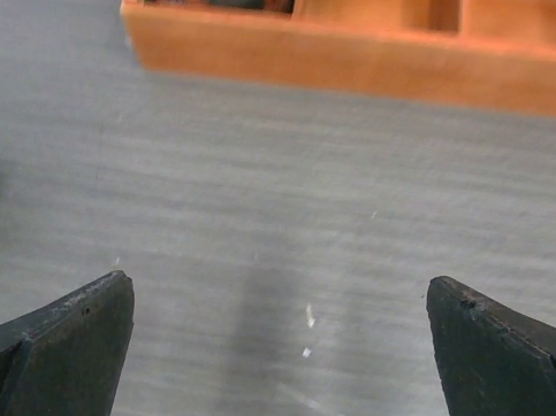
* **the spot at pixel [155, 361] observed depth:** 23.2 cm
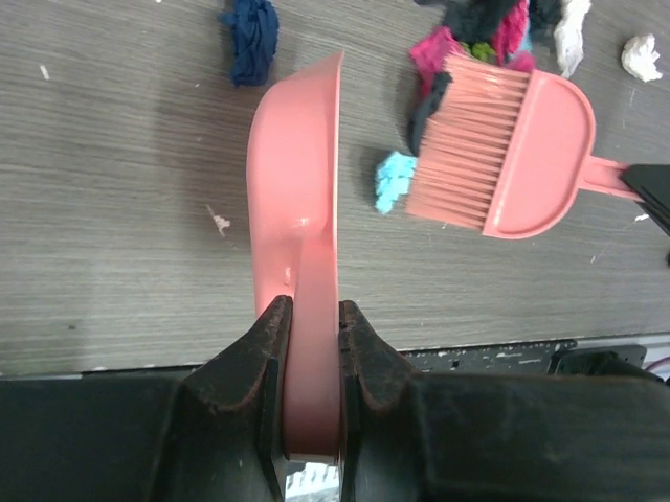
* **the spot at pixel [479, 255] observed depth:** 41.4 cm
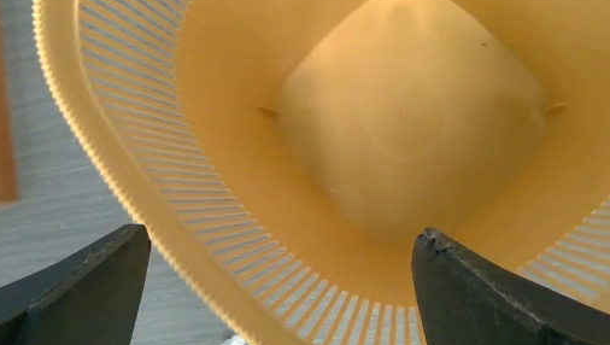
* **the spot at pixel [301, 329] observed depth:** 18.9 cm
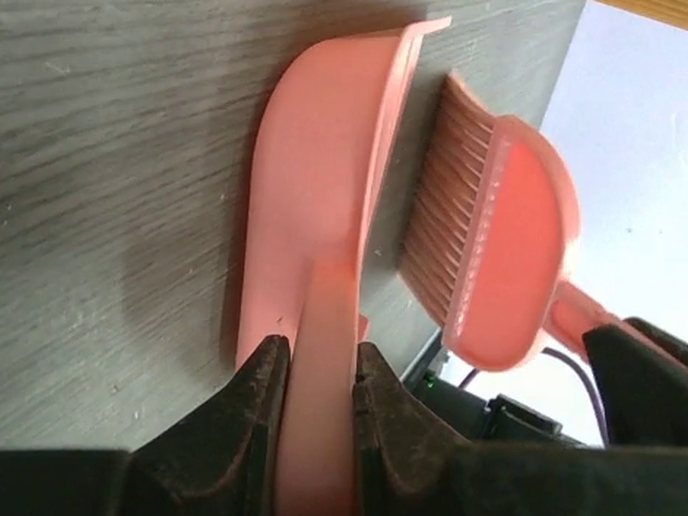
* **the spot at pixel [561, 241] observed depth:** 24.0 cm
